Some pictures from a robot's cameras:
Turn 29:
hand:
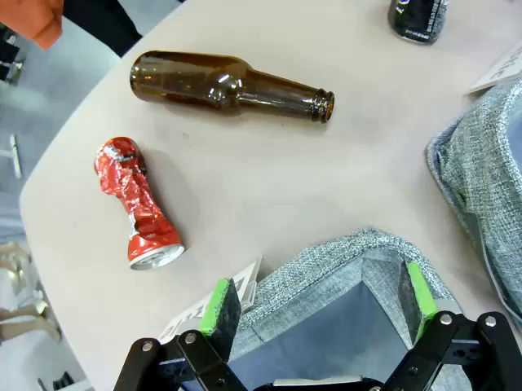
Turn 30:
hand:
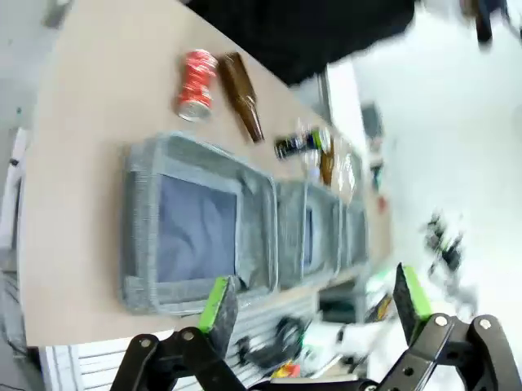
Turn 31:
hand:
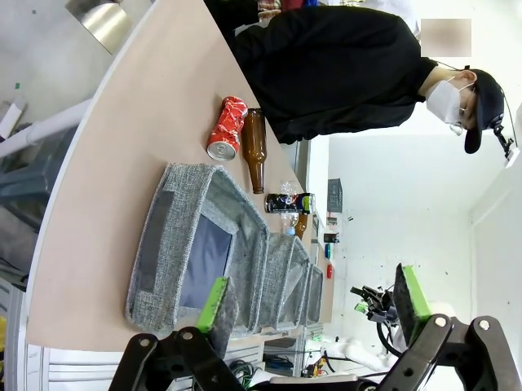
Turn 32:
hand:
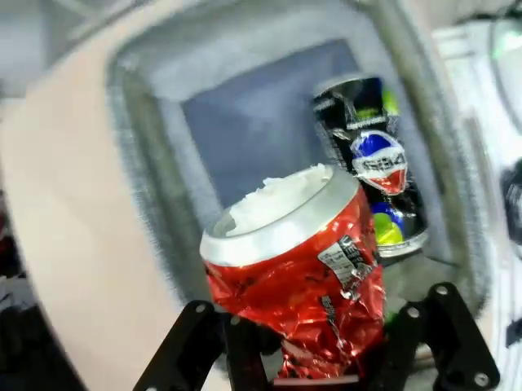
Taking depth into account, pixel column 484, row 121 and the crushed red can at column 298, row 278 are 25.8 cm apart.
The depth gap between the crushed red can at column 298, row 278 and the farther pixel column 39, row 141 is 22.1 cm.
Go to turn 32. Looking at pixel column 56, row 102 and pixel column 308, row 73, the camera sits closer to pixel column 308, row 73.
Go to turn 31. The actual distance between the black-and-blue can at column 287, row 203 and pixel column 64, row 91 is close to 91.2 cm.
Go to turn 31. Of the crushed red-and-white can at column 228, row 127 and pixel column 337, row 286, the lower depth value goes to the crushed red-and-white can at column 228, row 127.
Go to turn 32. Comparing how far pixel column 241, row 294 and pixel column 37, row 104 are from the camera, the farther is pixel column 37, row 104.
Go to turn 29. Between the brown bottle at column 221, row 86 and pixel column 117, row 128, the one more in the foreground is the brown bottle at column 221, row 86.
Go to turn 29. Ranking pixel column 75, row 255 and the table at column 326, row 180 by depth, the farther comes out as pixel column 75, row 255.
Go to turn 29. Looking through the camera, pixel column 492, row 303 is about 18.9 cm away.
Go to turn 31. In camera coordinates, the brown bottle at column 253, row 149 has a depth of 64.2 cm.
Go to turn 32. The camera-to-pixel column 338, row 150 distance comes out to 20.7 cm.
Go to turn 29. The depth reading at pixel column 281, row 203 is 25.3 cm.
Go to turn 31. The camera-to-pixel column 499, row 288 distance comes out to 230.8 cm.
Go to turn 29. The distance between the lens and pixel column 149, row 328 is 28.1 cm.
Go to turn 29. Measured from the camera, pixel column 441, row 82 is 22.0 cm away.
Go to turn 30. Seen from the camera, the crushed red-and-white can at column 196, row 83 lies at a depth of 46.1 cm.
